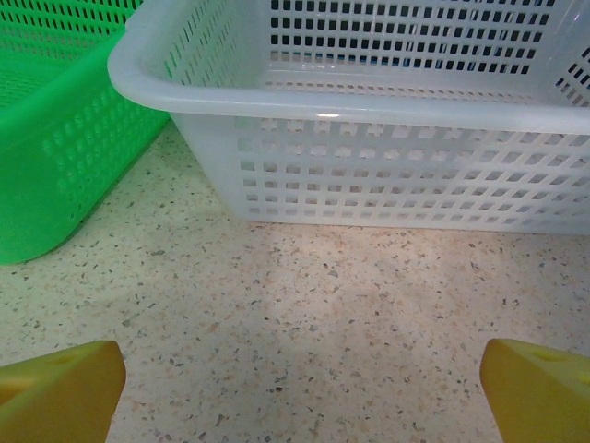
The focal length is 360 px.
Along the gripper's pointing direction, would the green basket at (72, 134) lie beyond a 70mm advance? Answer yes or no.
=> Yes
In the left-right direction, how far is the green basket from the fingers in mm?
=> left: 110
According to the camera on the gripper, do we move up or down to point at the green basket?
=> up
